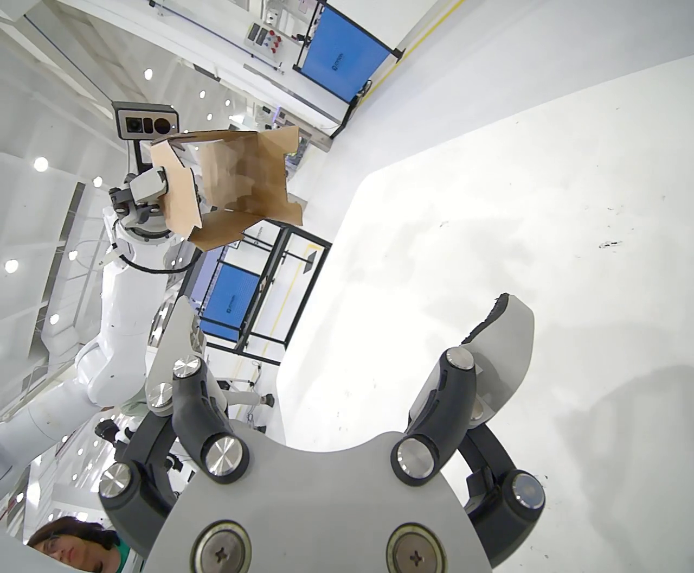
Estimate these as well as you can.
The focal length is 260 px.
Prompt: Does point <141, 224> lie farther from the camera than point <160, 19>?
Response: nope

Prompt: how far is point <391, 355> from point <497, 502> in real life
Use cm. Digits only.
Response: 26.6

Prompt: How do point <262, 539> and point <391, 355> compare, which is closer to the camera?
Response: point <262, 539>

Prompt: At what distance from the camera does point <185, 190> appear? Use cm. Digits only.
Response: 20.0

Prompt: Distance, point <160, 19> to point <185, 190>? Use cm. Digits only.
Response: 419.9

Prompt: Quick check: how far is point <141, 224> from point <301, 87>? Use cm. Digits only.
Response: 441.0

